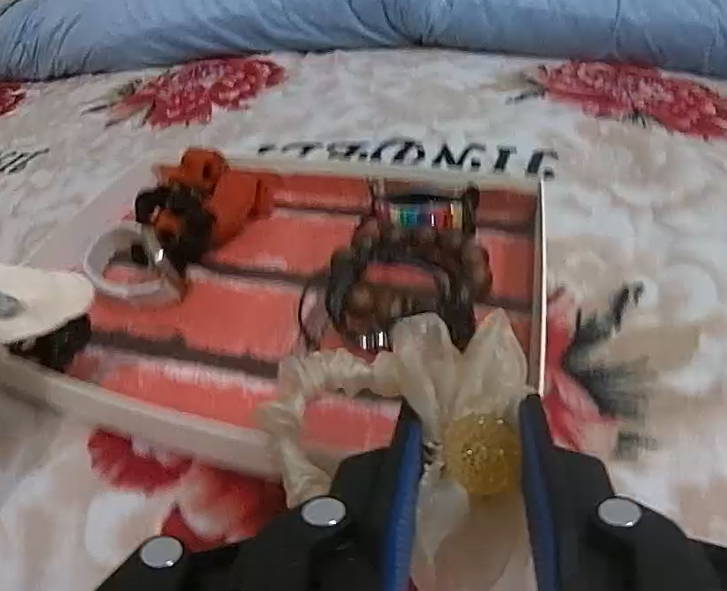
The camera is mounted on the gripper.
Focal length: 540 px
* **the point at [585, 441] z-depth:** 23 centimetres
* **the point at [691, 549] z-depth:** 6 centimetres
* **the point at [254, 237] z-depth:** 37 centimetres
* **the point at [47, 544] z-depth:** 21 centimetres
* **the point at [394, 519] z-depth:** 8 centimetres
* **the point at [48, 386] z-depth:** 24 centimetres
* **Euclidean distance the point at [638, 72] to the point at [254, 237]:** 58 centimetres
